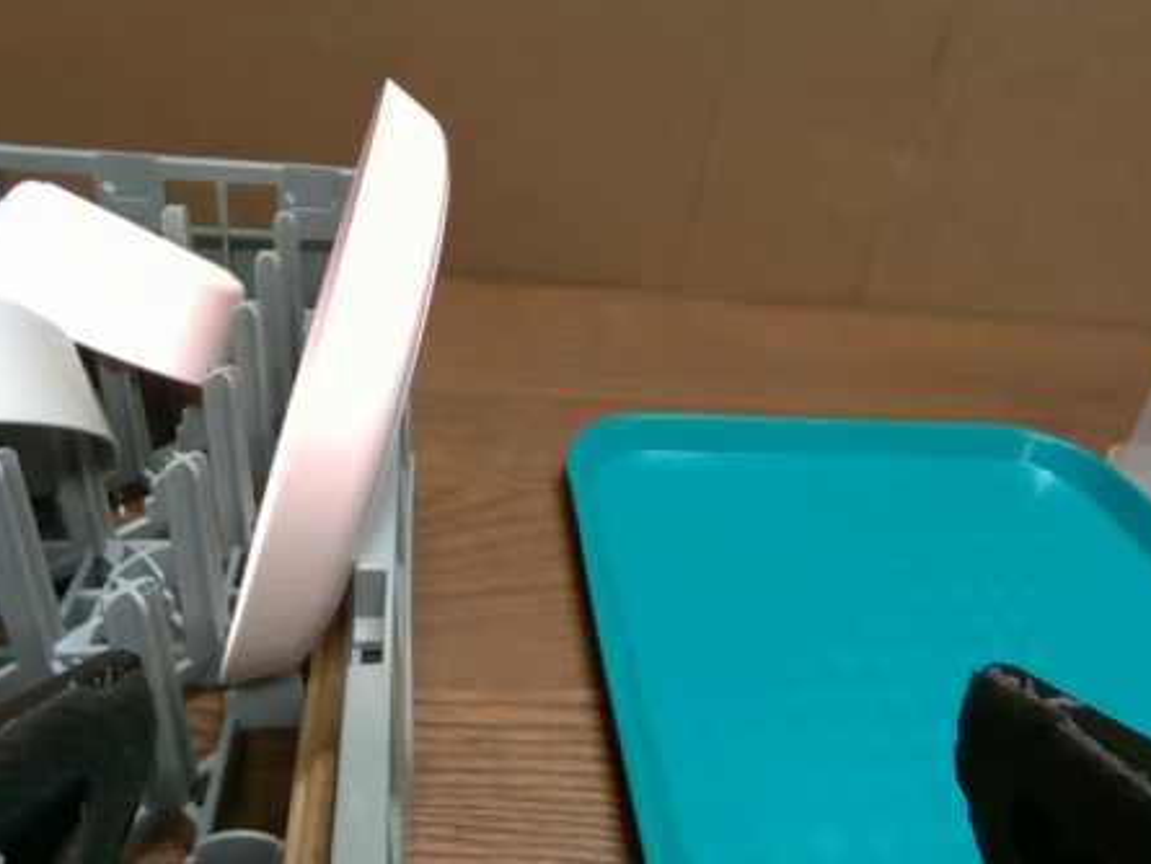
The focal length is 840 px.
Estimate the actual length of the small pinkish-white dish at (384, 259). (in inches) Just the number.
5.6
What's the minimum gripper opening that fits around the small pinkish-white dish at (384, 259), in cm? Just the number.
2.3
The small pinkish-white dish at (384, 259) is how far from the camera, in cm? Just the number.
18.2
